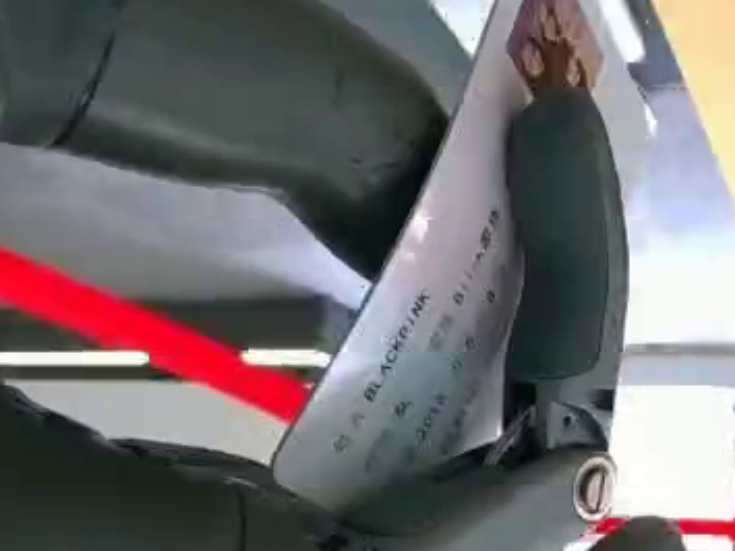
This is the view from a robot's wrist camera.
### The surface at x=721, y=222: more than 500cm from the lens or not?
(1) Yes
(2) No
2

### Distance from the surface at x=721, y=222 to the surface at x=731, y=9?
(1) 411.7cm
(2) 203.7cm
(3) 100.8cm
2

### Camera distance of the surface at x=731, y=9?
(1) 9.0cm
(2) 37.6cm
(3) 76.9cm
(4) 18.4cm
2

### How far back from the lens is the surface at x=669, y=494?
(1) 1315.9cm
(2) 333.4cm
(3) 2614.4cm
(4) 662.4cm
2

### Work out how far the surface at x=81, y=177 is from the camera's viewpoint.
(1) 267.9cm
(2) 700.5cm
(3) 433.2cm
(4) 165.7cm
1

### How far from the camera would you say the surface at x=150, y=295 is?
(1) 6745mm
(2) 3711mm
2

